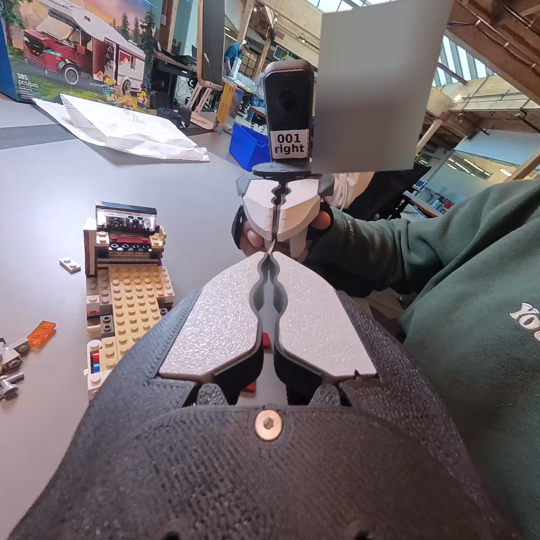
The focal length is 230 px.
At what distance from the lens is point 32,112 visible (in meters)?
0.384

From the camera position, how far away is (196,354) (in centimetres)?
6.9

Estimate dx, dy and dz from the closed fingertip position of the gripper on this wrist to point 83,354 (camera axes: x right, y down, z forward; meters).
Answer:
(-0.134, 0.070, 0.019)

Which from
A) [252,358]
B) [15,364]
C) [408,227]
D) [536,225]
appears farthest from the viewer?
[408,227]

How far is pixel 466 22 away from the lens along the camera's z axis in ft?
11.621

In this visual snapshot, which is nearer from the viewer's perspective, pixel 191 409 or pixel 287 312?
pixel 191 409

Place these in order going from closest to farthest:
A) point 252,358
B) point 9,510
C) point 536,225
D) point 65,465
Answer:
point 65,465, point 252,358, point 9,510, point 536,225

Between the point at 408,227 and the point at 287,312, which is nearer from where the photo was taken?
the point at 287,312

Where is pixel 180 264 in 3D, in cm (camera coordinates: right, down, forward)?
(-10.7, -0.7, 27.1)

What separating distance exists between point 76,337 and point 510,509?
333mm

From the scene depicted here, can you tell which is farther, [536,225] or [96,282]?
[536,225]

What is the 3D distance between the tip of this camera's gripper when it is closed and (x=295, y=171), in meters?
0.111

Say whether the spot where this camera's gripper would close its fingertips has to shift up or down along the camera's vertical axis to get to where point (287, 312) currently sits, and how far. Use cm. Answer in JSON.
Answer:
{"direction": "down", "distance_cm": 2.5}

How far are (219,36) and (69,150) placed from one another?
99.2 cm

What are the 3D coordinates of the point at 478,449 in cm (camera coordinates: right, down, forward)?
(17.0, 14.6, 18.5)

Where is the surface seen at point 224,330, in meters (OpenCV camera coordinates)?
(-0.015, 0.021, 0.077)

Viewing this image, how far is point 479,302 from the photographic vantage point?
0.234 meters

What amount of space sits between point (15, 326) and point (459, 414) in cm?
36.1

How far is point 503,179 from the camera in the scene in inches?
189.81

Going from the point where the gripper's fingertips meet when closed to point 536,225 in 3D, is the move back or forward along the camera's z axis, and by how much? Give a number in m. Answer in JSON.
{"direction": "forward", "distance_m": 0.085}

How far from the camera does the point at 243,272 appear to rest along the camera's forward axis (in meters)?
0.106

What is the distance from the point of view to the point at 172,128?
1.808 ft

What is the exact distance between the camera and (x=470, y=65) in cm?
469.8

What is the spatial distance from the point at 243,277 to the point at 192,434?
6.4 cm

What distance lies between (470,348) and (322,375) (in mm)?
238

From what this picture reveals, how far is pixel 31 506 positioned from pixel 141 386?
12.2 centimetres

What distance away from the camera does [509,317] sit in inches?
8.03
